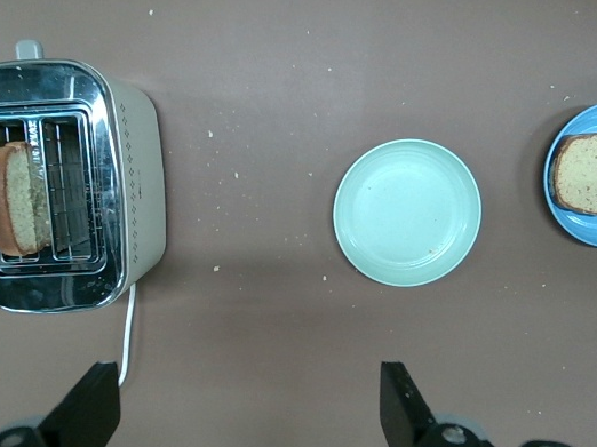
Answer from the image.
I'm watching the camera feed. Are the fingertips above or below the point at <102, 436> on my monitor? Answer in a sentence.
The fingertips appear above the point at <102, 436> in the frame.
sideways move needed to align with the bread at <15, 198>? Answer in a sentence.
Lining my fingers up with the bread at <15, 198> takes a sideways move of 225 mm left.
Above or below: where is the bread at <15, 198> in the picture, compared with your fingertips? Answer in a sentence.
The bread at <15, 198> appears above the fingertips in the picture.
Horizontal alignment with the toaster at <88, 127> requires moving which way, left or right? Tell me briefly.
The toaster is positioned to the gripper's left.
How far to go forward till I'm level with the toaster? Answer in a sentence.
The approach-axis offset between the TCP and the toaster is 263 mm.
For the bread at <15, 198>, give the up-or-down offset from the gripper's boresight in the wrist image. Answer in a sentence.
Relative to where the jaws point in the wrist view, the bread at <15, 198> is 47 mm up.
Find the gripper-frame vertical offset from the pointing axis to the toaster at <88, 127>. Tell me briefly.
The gripper should go 111 mm up.
